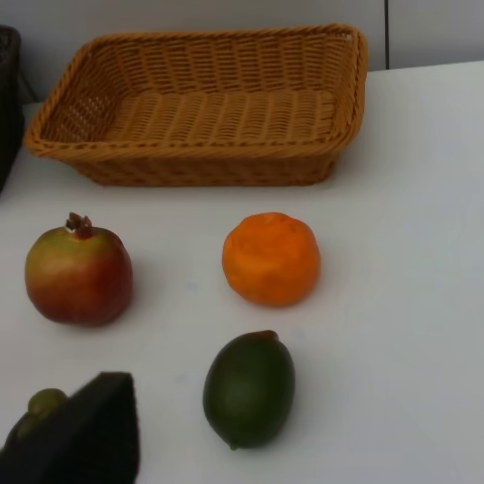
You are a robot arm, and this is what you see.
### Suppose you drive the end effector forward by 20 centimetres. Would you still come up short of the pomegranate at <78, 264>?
yes

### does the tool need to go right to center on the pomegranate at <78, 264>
no

